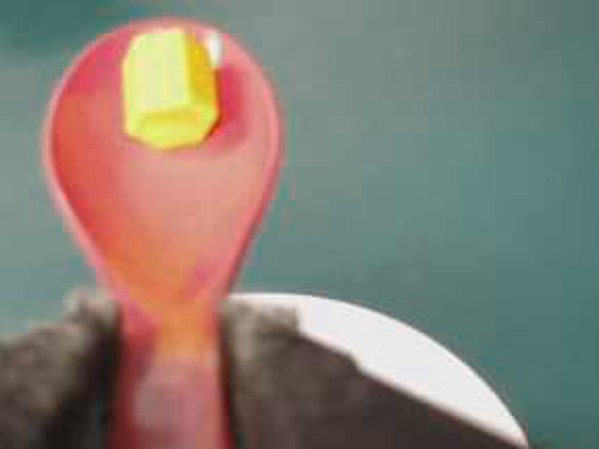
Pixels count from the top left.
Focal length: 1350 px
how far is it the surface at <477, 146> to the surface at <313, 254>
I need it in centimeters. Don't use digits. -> seven centimetres
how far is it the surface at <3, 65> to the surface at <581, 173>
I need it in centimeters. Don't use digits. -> twenty-four centimetres
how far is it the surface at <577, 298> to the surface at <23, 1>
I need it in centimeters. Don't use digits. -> twenty-eight centimetres
